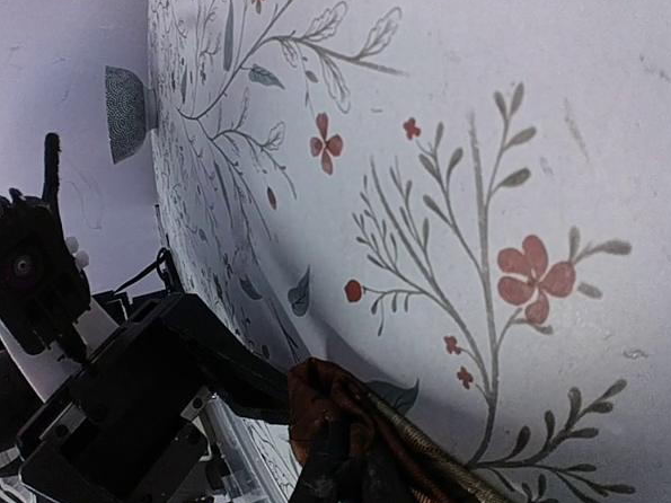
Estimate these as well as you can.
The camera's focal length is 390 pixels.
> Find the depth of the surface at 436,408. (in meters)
It's 0.074 metres away.
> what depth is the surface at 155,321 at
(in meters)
I'd say 0.149 metres.
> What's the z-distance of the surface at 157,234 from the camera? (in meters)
It's roughly 0.636 metres from the lens.
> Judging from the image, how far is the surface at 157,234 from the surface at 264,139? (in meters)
0.593 metres or so.
